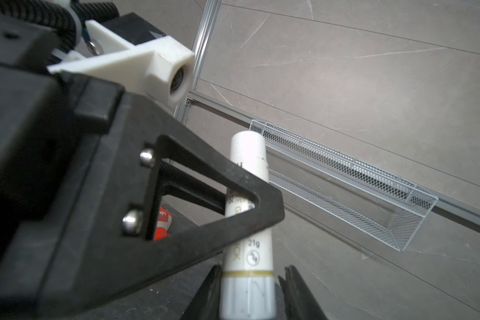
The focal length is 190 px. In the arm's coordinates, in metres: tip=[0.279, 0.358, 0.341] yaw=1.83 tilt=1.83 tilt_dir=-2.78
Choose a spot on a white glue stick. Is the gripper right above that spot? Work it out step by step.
White glue stick: at (248, 290)
Spot straight below the gripper: (252, 273)
Gap right in the image ≈ -0.004 m
Gap up in the image ≈ -0.014 m
Image right, in the arm's axes = (cos(yaw), sin(yaw)) = (cos(1.83), sin(1.83)) = (-0.256, 0.967)
Image up, in the arm's axes = (-sin(yaw), cos(yaw)) = (-0.967, -0.256)
Move = gap right × image right + gap up × image up = -0.004 × (-0.256, 0.967) + (-0.014) × (-0.967, -0.256) = (0.015, 0.000) m
Target = tip + move = (0.279, 0.358) + (0.015, 0.000) = (0.294, 0.358) m
Length of the move = √(0.015² + 0.000²) = 0.015 m
Lined up (within 0.02 m)? 0.015 < 0.02, so yes
